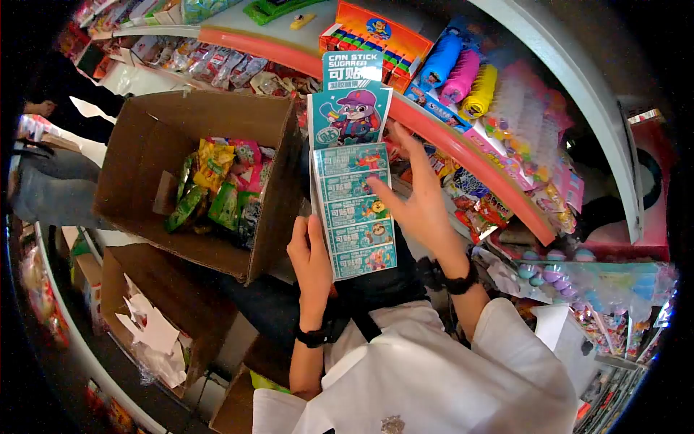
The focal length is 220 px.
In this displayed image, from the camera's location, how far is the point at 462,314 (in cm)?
31.4

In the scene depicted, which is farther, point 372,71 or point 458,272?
point 458,272

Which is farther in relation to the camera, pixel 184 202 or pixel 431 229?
pixel 184 202

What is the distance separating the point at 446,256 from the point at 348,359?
0.748ft

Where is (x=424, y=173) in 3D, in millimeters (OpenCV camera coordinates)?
(89, -49, 239)

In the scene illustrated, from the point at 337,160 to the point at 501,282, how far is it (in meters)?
1.05

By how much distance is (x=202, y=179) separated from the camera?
67.2cm

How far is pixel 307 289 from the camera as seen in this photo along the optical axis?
29.8 cm

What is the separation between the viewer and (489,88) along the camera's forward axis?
0.30 metres

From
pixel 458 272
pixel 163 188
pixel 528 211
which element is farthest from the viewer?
pixel 163 188

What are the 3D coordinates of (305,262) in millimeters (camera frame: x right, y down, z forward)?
(-55, 61, 295)

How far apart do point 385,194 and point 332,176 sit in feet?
0.30

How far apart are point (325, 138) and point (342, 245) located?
0.16 metres

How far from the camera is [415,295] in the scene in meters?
0.42

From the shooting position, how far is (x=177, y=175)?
2.217 feet

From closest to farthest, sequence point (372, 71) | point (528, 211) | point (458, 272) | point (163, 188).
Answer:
point (372, 71) < point (458, 272) < point (528, 211) < point (163, 188)

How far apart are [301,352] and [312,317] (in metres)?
0.08

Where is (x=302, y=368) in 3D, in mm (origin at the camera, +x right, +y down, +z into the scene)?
(-75, 255, 309)

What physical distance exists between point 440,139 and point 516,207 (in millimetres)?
264

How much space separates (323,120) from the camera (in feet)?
0.85

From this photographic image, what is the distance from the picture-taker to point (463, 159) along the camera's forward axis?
0.42 meters

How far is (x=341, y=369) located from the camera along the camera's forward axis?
0.30 metres
